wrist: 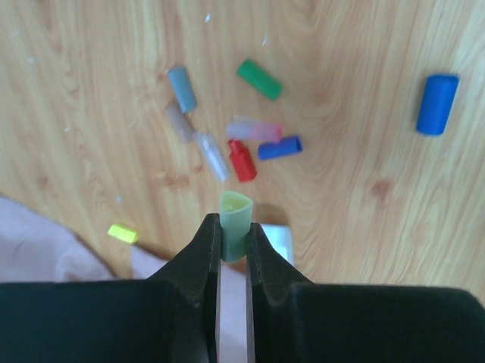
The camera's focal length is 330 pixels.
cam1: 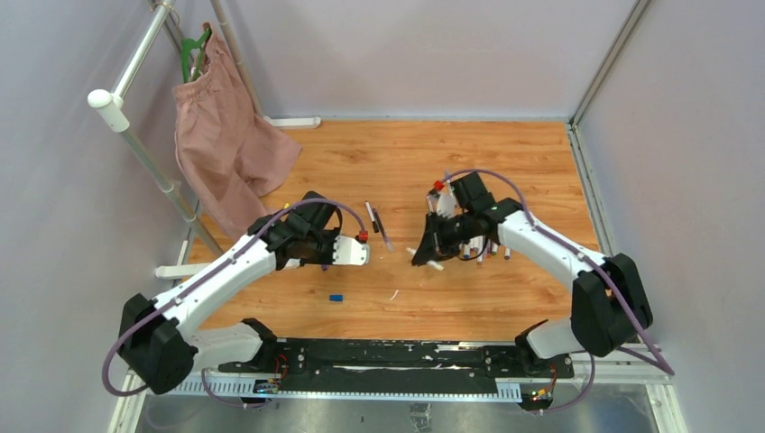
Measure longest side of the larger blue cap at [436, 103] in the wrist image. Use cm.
Estimated 3.2 centimeters.

